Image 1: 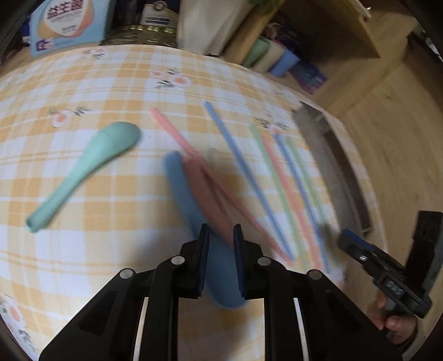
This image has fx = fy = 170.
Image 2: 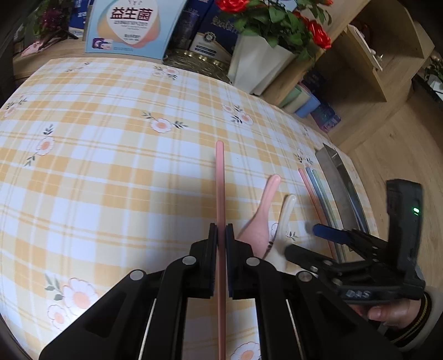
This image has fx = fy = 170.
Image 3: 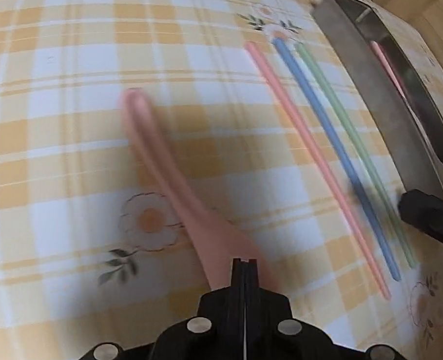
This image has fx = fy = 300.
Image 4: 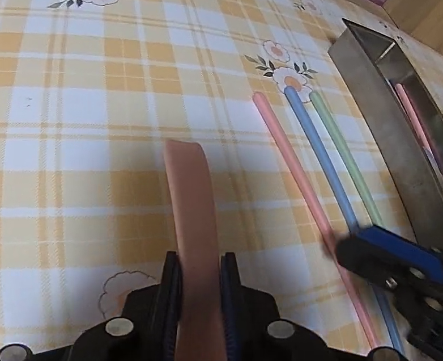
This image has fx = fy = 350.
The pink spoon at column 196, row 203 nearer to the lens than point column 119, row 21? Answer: yes
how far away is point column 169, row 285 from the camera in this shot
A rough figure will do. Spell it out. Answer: ten centimetres
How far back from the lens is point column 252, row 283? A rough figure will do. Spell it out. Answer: seventeen centimetres
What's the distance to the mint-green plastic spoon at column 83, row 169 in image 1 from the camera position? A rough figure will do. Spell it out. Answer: eleven centimetres
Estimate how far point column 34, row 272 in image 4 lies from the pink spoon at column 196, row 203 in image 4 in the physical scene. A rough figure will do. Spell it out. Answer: eight centimetres
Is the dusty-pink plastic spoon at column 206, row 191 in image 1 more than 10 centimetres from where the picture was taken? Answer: yes
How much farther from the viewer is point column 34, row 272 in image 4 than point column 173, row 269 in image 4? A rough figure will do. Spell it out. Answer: two centimetres
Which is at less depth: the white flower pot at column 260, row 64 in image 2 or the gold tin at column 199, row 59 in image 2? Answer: the white flower pot
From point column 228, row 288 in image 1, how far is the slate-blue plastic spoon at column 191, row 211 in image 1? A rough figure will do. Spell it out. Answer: seven centimetres
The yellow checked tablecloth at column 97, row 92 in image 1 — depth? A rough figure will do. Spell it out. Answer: fifteen centimetres
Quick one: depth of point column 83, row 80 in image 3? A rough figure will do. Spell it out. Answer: sixteen centimetres
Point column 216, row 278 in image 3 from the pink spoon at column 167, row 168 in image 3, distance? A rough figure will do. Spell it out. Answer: six centimetres
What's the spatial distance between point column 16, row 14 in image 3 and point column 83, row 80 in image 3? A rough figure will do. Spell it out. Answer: nine centimetres
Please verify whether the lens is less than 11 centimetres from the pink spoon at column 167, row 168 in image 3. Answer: no
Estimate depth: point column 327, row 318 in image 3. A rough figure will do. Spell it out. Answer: sixteen centimetres
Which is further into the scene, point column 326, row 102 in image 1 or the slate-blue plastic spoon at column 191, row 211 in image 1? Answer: point column 326, row 102 in image 1
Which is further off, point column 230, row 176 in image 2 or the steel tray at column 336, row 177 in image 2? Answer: the steel tray at column 336, row 177 in image 2
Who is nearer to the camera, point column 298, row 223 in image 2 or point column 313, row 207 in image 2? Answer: point column 298, row 223 in image 2
